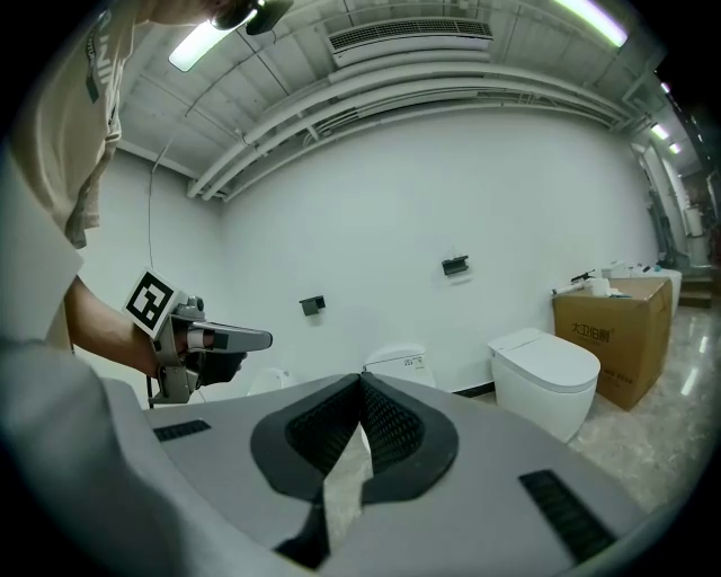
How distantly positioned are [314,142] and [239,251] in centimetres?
136.4

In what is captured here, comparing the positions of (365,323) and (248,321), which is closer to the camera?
(365,323)

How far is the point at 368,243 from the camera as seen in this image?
1.278 metres

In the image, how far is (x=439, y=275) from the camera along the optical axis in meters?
1.160

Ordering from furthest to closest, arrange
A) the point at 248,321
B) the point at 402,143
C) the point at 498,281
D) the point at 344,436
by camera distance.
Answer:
the point at 248,321 > the point at 402,143 > the point at 498,281 > the point at 344,436

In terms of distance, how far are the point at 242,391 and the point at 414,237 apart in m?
2.220

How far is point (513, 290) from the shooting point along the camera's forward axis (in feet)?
3.345

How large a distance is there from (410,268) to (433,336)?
1.729 feet

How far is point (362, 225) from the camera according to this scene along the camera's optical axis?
4.222ft

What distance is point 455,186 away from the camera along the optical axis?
110.0 centimetres

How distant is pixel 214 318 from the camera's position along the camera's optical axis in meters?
1.412

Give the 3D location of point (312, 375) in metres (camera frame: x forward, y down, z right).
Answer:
(1.427, 0.775, -0.440)

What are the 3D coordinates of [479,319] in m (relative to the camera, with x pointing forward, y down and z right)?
(1.093, 0.210, 0.867)

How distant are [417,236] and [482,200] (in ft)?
2.007

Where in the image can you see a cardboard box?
[613, 327]

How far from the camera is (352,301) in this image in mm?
1323

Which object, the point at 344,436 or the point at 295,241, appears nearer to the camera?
the point at 344,436

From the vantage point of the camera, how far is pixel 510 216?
1001mm
